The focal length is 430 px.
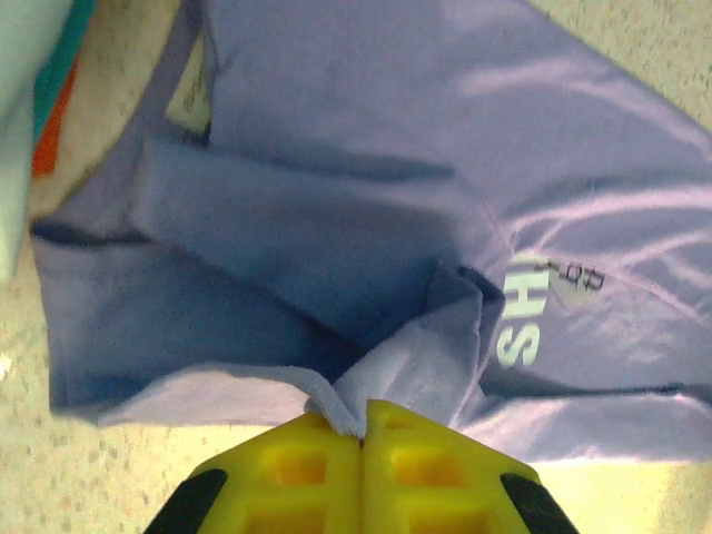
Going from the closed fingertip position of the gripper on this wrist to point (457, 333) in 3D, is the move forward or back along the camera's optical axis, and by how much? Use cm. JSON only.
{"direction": "forward", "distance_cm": 10.2}

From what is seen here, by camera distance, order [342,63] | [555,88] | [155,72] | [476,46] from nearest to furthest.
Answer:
[155,72] < [342,63] < [476,46] < [555,88]

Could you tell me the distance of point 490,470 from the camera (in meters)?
0.063

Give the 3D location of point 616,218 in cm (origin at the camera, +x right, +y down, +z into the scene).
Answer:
(16.4, -3.0, 27.0)

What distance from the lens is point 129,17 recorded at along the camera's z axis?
16.0 cm

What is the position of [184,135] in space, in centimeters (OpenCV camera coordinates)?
(-7.0, -5.4, 17.6)

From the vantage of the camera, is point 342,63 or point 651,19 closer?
point 342,63

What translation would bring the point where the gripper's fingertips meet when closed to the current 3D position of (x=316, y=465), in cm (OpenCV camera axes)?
(-0.8, -0.2, -2.2)

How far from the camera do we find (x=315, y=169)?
7.71 inches

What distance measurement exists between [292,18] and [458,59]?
0.272 ft

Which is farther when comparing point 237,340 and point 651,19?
point 651,19

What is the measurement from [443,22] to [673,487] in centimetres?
42.5

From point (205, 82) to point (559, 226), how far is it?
20.0 centimetres

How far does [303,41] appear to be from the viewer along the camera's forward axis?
18.3 centimetres

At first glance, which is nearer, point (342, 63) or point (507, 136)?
point (342, 63)

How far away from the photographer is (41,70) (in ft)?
0.405

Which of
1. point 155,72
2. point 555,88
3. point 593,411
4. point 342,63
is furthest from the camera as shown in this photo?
point 593,411

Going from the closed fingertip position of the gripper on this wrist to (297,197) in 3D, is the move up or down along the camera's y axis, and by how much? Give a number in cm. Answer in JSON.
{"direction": "up", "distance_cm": 6.3}

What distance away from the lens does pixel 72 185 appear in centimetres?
16.6

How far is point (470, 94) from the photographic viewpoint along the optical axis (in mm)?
217

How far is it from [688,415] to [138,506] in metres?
0.399

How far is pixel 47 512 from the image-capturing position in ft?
0.630

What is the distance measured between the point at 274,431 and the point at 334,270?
0.410ft

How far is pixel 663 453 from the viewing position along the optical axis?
1.129 ft

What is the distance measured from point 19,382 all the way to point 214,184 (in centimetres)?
11.5

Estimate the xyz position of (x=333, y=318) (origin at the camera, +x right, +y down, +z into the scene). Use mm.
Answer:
(-11, 25, 204)

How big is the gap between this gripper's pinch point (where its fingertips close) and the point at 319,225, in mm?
111
